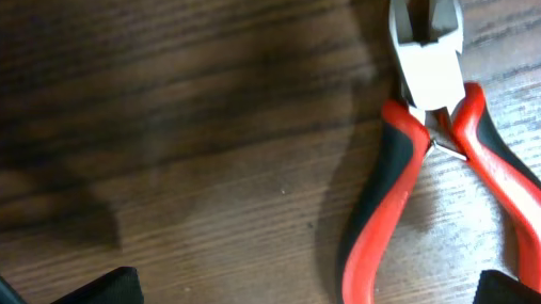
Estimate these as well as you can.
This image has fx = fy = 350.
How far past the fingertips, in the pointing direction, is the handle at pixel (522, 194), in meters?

Roughly 0.009 meters.

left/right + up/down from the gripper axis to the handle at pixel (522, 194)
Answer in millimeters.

Shift 58 millimeters to the right and 24 millimeters up.

